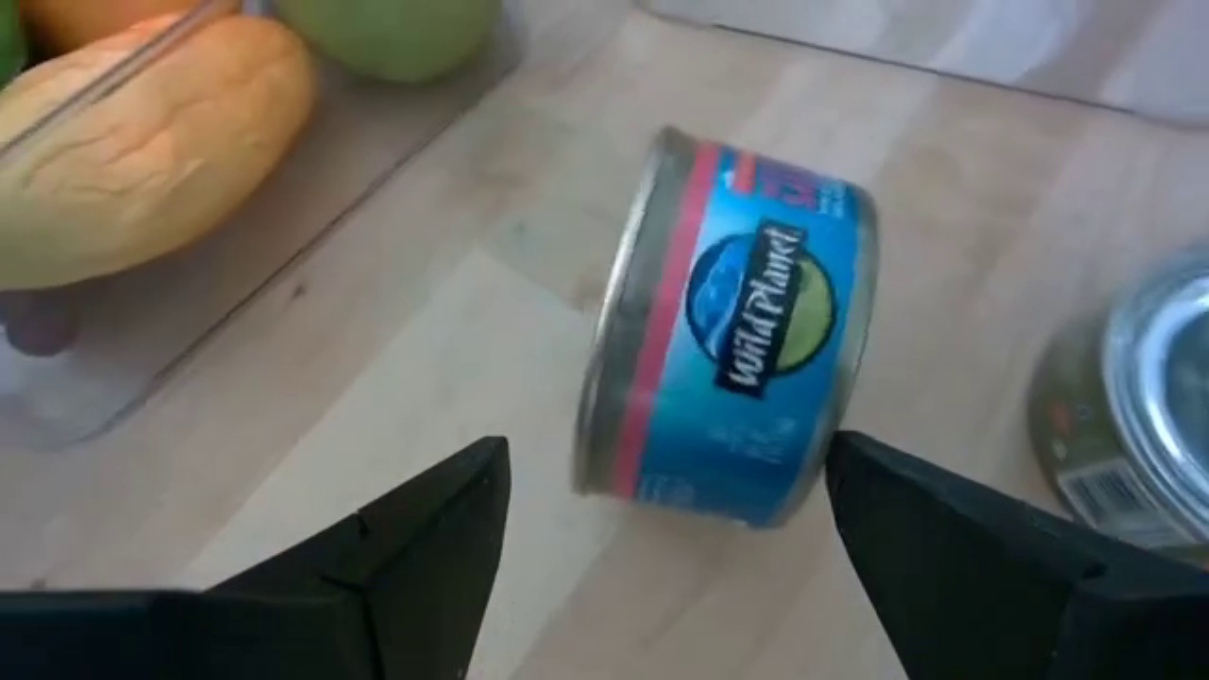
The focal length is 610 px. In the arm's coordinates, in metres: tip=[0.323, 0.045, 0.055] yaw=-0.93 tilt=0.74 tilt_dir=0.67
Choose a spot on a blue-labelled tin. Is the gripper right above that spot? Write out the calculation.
Blue-labelled tin: at (733, 340)
Where the gripper would land: (666, 453)
Gap right in the image ≈ 0.011 m
Gap up in the image ≈ 0.013 m
Image right, in the arm's axes = (cos(yaw), sin(yaw)) = (cos(-0.93), sin(-0.93)) = (0.598, -0.802)
Image up, in the arm's axes = (-sin(yaw), cos(yaw)) = (0.802, 0.598)
Move = gap right * image right + gap up * image up = 0.011 * (0.598, -0.802) + 0.013 * (0.802, 0.598) = (0.017, -0.001) m
Target = tip + move = (0.323, 0.045) + (0.017, -0.001) = (0.340, 0.044) m
Distance to move = sqrt(0.017^2 + (-0.001)^2) = 0.017 m
Lined up (within 0.02 m)? 0.017 < 0.02, so yes
